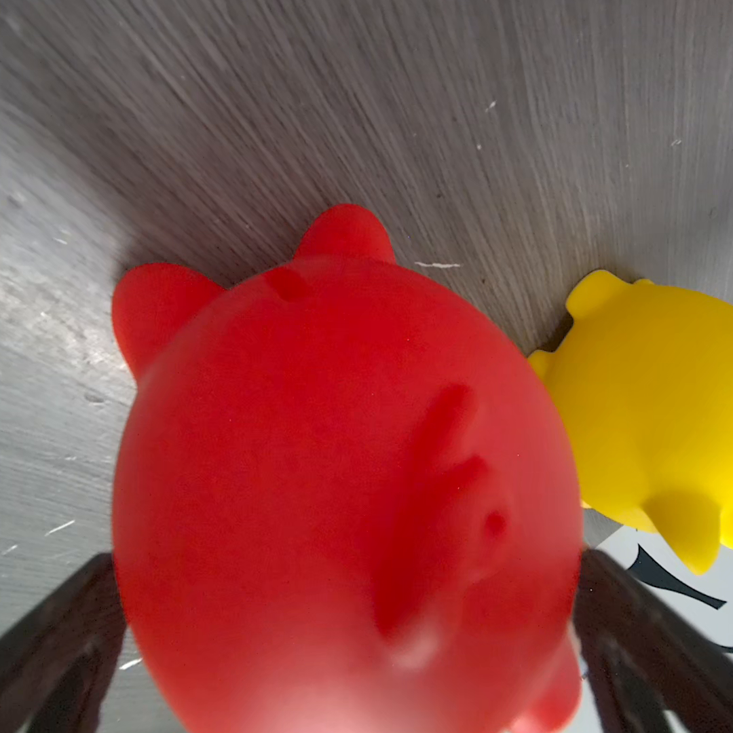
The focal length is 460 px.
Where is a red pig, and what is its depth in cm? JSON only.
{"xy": [347, 498], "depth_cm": 7.1}
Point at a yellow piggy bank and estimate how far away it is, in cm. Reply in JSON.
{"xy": [673, 377], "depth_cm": 18.9}
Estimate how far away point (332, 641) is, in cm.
6.8
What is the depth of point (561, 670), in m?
0.084
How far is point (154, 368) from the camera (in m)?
0.088
